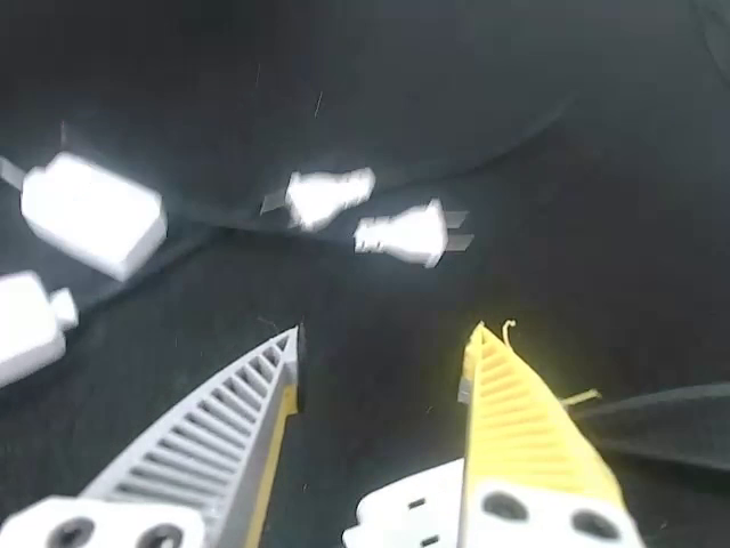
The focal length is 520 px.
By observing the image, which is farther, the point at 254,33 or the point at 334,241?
the point at 254,33

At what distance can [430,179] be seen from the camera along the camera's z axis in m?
0.264

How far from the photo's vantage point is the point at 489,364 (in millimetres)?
103

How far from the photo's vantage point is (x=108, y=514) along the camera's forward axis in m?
0.067

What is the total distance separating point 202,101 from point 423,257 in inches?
5.48

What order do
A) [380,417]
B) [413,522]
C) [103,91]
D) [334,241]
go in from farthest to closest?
[103,91]
[334,241]
[380,417]
[413,522]

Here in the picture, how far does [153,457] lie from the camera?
8.1cm

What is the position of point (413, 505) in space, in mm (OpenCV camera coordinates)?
(20, 79, 172)

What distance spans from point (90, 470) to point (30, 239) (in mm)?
98

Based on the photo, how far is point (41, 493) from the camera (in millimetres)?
172

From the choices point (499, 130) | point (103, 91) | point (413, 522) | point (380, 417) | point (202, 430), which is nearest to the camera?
point (202, 430)

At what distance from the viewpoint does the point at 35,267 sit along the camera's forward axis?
208 millimetres

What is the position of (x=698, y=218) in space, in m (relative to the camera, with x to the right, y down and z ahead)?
(0.186, -0.026, 0.279)

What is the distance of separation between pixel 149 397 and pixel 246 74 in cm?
17.6

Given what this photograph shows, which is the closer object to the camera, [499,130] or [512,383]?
[512,383]

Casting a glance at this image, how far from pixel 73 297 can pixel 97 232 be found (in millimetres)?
28

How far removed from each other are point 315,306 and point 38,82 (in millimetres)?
178

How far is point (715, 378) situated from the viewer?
0.761 feet

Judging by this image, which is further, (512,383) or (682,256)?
(682,256)

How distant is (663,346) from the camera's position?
0.236 meters

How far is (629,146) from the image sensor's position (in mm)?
298

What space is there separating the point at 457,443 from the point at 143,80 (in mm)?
230

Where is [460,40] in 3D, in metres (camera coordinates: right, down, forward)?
(0.067, -0.140, 0.322)
